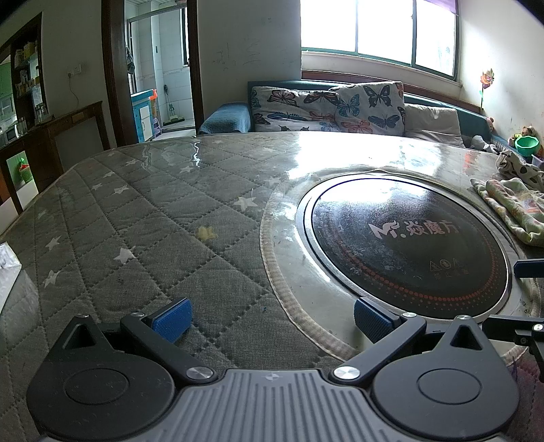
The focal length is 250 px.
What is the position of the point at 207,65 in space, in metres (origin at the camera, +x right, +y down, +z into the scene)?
(-0.523, -1.336, 1.592)

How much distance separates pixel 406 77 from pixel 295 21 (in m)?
1.452

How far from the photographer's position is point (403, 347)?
7.0 cm

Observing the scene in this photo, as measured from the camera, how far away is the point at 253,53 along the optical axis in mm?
1561

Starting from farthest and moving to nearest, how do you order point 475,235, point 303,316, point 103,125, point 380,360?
point 103,125
point 475,235
point 303,316
point 380,360

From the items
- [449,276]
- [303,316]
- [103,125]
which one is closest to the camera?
[303,316]

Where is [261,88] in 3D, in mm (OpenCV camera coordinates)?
(-93, -1050, 1568)

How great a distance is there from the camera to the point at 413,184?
31.3cm

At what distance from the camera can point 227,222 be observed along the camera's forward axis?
0.764ft

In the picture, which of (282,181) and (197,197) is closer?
(197,197)

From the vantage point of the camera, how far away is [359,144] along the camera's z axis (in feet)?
1.443

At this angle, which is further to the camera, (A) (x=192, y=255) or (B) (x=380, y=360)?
(A) (x=192, y=255)

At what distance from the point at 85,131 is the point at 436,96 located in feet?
11.120

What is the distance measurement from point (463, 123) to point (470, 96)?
88.1cm

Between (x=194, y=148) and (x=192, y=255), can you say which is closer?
(x=192, y=255)

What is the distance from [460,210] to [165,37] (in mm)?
4766

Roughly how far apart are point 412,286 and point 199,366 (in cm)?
16.6

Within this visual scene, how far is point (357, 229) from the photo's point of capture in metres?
0.227

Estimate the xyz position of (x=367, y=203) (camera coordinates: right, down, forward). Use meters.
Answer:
(0.103, -0.037, 0.266)

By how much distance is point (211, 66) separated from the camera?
1.598m

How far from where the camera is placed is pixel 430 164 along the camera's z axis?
0.383 metres

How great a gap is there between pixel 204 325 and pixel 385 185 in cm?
27.6

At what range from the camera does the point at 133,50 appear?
2720mm
